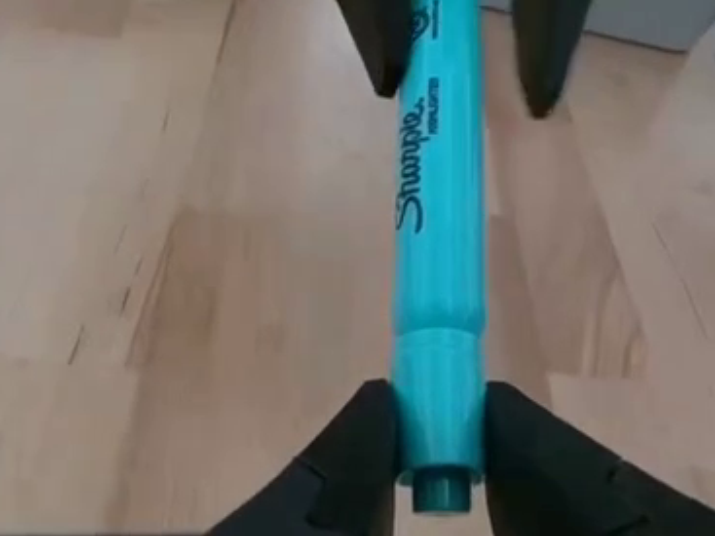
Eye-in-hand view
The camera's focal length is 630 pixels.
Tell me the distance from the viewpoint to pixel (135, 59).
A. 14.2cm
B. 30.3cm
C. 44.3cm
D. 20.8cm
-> B. 30.3cm
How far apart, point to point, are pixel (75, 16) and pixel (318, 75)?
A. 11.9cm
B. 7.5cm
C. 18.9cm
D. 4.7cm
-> A. 11.9cm
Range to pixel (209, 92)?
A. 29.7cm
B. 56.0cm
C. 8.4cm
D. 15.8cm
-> A. 29.7cm
